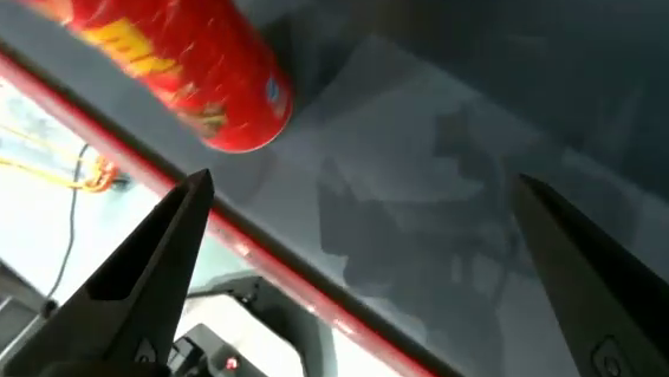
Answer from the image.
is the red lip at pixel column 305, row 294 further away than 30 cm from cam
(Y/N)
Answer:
N.
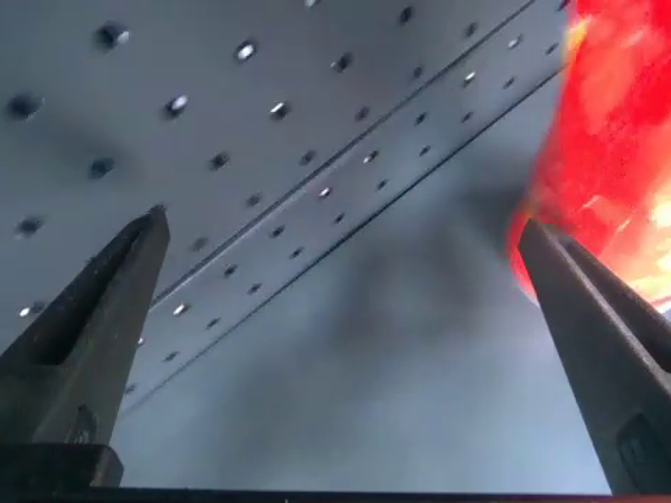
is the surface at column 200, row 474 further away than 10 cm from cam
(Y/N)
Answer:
Y.
